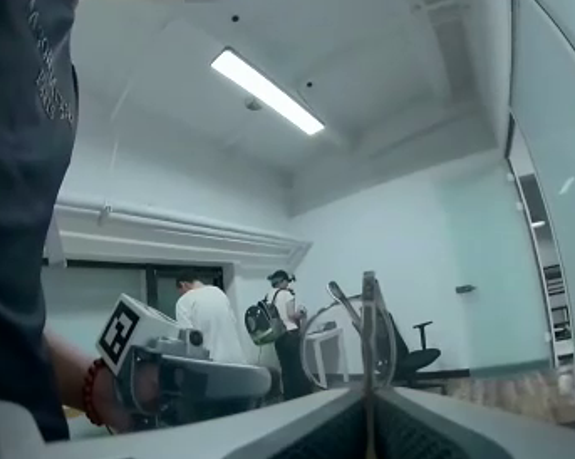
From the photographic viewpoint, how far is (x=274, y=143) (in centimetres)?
351.8

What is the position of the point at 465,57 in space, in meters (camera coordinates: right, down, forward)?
(1.793, -2.034, 2.103)

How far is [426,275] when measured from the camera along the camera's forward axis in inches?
96.04

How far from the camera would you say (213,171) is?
10.633ft

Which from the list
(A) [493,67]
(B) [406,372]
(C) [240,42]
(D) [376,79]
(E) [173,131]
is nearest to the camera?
(A) [493,67]

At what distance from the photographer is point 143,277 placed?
105.87 inches

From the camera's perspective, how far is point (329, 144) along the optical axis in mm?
3650

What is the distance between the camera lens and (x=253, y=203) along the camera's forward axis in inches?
141.42

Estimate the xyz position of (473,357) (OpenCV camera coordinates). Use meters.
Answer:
(1.862, 1.338, 1.906)

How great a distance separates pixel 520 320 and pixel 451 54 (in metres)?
2.996

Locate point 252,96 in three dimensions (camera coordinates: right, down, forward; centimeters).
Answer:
(-36.7, -121.7, 231.0)

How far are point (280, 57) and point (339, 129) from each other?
130.2 centimetres

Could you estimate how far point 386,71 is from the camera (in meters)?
2.475

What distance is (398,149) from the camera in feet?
9.879

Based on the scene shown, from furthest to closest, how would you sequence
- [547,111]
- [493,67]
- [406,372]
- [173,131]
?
[173,131]
[406,372]
[493,67]
[547,111]

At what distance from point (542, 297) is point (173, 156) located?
13.797 ft

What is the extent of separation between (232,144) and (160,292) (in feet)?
6.578

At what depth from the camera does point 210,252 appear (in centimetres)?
295.8

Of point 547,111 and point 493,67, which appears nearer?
point 547,111

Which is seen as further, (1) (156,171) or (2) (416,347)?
(1) (156,171)

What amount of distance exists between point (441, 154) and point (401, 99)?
91.2 centimetres

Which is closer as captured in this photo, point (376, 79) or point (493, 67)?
point (493, 67)

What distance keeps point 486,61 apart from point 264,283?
3.520 m
